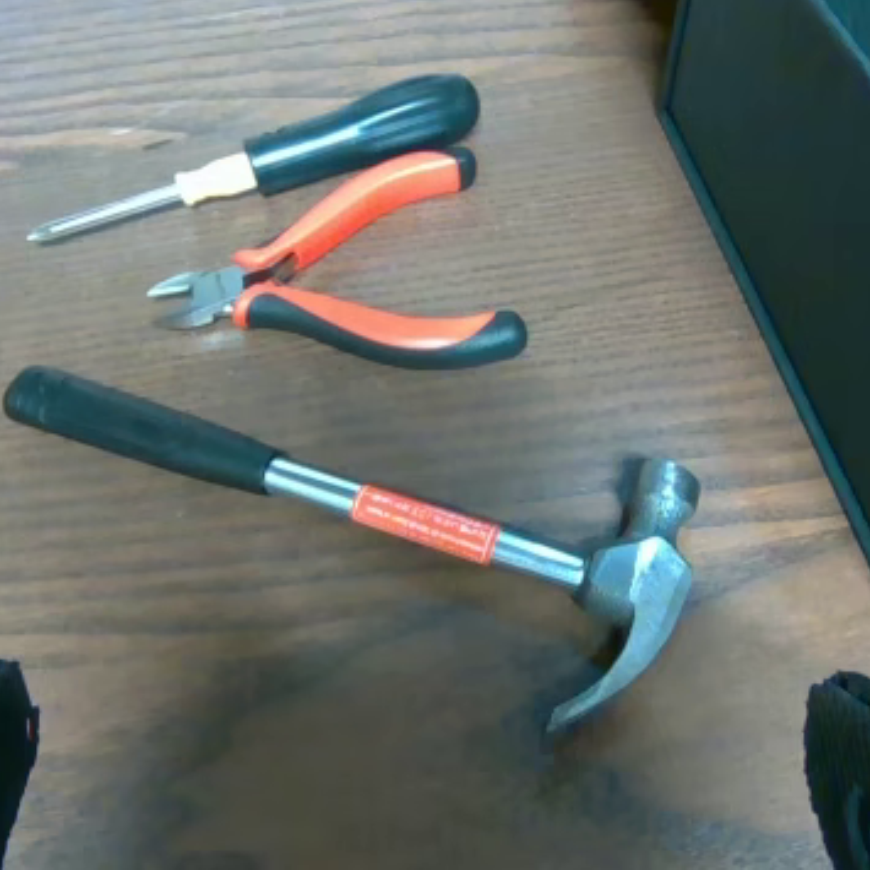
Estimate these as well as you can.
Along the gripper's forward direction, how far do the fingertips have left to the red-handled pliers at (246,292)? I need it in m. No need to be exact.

Around 0.15 m.

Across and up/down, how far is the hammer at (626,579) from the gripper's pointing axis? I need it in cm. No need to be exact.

Right by 4 cm and down by 3 cm.

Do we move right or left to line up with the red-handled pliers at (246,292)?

Left.

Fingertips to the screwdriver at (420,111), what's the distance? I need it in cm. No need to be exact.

Around 21 cm.

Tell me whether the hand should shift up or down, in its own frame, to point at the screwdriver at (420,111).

Up.

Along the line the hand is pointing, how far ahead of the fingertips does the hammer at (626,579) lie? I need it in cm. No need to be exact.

Around 7 cm.

